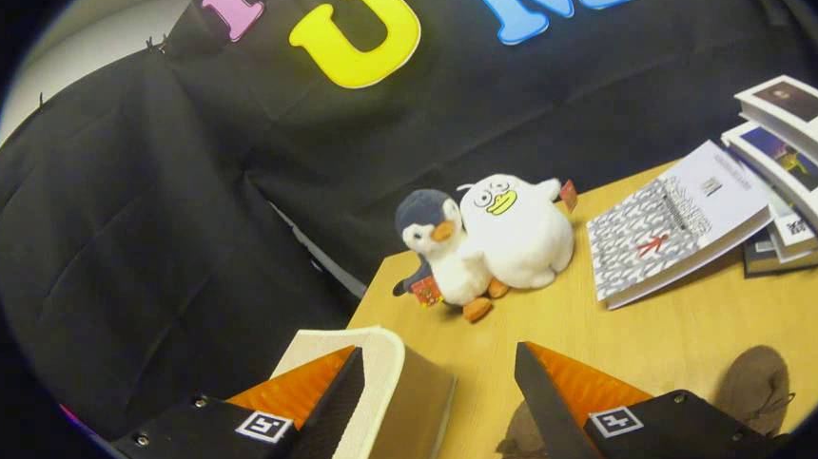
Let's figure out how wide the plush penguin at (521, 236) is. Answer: 0.153 metres
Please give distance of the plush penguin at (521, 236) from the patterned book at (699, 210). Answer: 0.234 metres
